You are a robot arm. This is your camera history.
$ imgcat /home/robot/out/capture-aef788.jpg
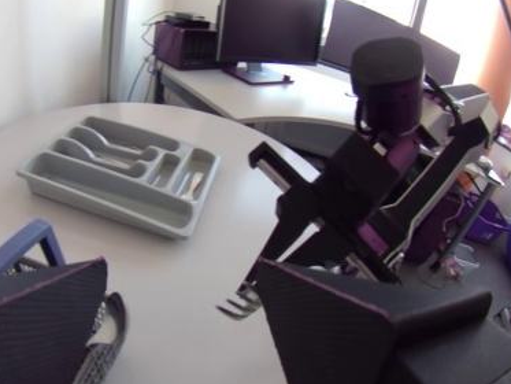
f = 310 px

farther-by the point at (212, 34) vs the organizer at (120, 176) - 75.8 cm
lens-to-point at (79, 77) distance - 101.2 cm
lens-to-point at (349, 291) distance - 7.0 cm
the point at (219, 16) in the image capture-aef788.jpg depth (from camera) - 108.1 cm
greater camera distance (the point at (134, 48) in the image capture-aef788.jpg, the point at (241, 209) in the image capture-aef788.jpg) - The point at (134, 48) in the image capture-aef788.jpg
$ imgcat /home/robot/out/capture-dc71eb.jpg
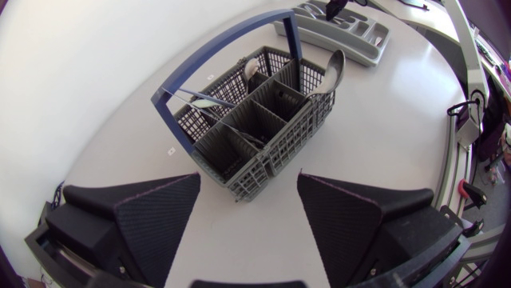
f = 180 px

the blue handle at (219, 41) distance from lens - 16.2 cm
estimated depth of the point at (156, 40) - 54.8 cm
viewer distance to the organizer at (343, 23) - 44.5 cm
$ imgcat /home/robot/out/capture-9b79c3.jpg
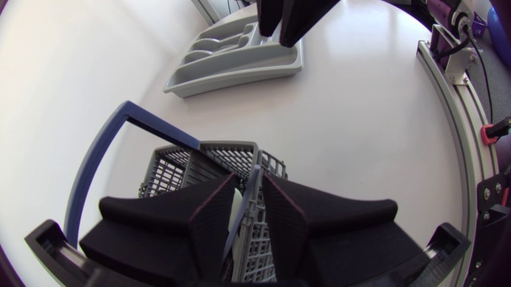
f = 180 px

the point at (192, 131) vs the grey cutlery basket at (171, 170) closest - The grey cutlery basket at (171, 170)
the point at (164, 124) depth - 14.2 cm
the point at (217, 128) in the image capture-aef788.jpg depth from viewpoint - 90.7 cm
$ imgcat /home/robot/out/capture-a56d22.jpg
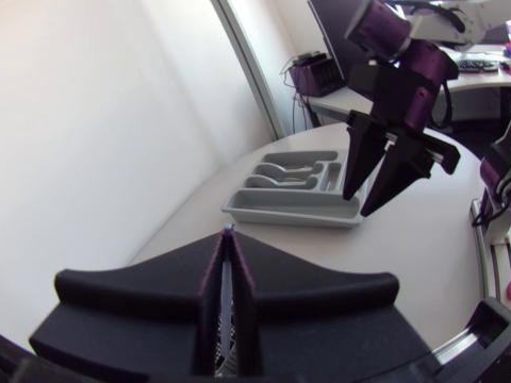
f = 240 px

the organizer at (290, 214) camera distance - 53.0 cm
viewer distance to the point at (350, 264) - 42.1 cm
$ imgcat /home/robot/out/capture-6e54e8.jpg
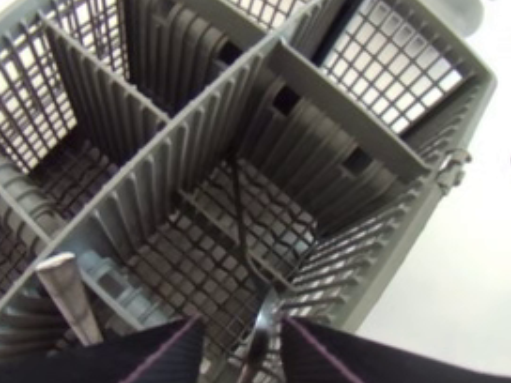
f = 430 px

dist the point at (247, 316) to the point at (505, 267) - 19.2 cm
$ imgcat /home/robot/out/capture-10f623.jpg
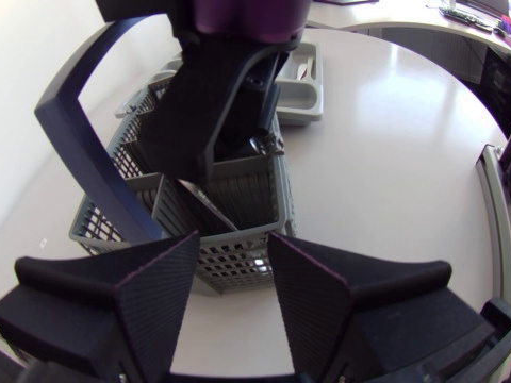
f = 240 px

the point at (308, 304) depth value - 7.0 cm
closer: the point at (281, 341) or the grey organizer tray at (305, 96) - The point at (281, 341)
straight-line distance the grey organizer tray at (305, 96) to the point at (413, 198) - 21.8 cm
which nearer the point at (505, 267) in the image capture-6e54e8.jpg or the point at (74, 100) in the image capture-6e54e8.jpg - The point at (74, 100) in the image capture-6e54e8.jpg
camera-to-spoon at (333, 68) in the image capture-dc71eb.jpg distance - 18.6 cm
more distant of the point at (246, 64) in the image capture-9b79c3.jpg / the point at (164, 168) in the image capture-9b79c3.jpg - The point at (246, 64) in the image capture-9b79c3.jpg
